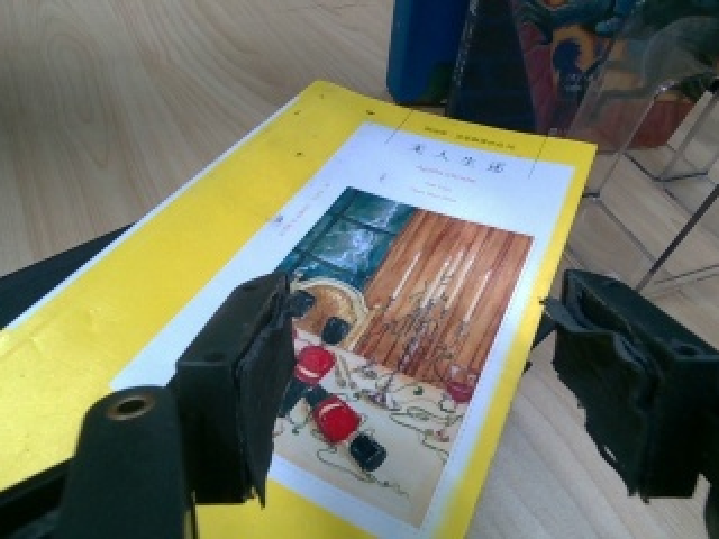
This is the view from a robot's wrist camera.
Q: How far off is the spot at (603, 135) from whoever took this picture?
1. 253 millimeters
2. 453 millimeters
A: 1.
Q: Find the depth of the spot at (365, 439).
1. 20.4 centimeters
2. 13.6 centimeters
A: 2.
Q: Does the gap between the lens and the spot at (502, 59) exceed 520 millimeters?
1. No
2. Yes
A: 1.
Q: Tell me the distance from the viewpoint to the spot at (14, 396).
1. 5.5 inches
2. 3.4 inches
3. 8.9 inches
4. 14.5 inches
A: 1.
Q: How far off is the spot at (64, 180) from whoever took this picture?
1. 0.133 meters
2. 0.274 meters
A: 2.
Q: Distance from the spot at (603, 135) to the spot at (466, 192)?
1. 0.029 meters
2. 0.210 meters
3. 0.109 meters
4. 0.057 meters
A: 3.
